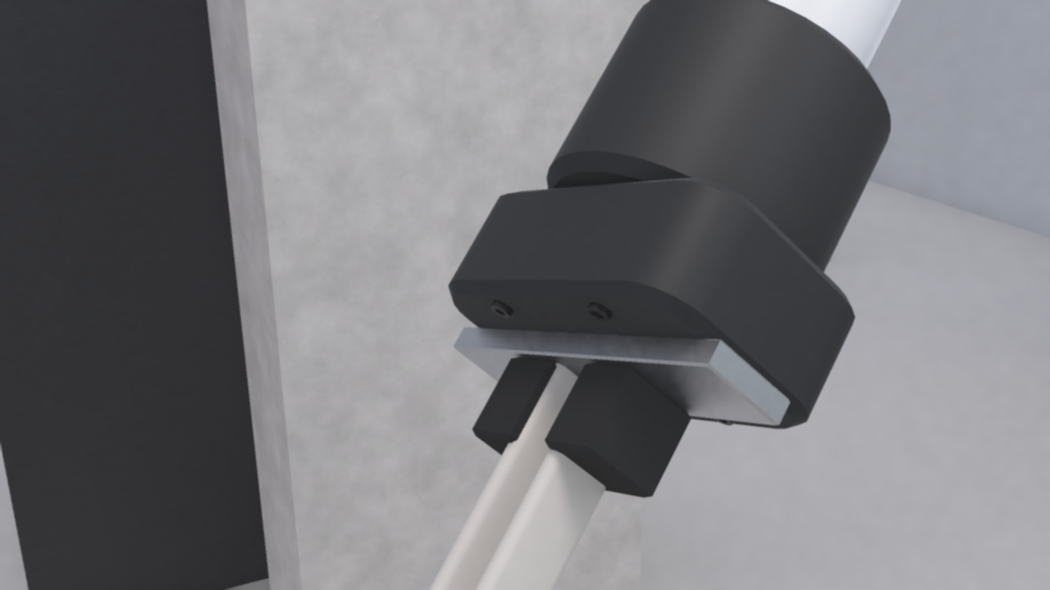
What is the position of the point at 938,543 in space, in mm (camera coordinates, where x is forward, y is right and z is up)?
(2299, 624, -375)

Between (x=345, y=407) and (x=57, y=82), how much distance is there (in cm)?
53.2

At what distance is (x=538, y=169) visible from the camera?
1726 mm

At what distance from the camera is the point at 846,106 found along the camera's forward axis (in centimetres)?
31.6

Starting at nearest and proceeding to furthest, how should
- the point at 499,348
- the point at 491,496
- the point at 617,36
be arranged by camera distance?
1. the point at 491,496
2. the point at 499,348
3. the point at 617,36

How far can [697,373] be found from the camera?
0.933ft

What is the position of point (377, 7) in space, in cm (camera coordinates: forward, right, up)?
(157.2, -15.2, 29.6)

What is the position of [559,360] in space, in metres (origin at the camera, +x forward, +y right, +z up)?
(0.319, 0.007, -0.014)

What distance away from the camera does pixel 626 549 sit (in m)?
2.010

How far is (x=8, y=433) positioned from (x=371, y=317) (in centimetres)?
59.0

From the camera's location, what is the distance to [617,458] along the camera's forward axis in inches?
11.65

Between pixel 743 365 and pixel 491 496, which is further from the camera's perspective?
pixel 491 496

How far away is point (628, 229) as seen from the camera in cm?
29.5

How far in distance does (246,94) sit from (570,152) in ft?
4.320

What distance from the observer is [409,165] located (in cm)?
165.9

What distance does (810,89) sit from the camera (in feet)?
1.022

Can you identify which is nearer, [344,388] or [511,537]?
[511,537]

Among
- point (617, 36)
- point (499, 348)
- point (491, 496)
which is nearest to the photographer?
point (491, 496)

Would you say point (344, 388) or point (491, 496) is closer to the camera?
point (491, 496)

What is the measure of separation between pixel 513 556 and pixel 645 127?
90mm

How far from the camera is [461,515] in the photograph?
1.878m

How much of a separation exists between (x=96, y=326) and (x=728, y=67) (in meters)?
1.773

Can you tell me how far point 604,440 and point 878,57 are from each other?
3360 millimetres
